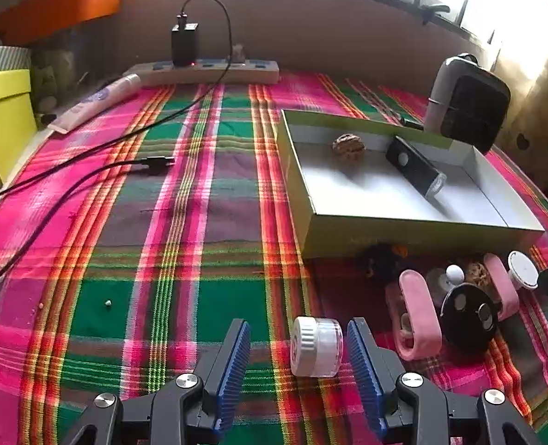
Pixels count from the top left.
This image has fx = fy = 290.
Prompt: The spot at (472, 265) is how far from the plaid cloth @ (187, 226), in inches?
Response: 7.5

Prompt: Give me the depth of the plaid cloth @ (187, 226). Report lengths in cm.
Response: 18.1

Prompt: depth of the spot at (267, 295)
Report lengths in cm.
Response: 15.0

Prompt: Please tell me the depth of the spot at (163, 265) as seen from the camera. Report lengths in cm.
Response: 15.7

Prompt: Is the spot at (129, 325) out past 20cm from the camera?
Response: Nope

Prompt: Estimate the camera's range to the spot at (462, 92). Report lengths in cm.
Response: 27.6

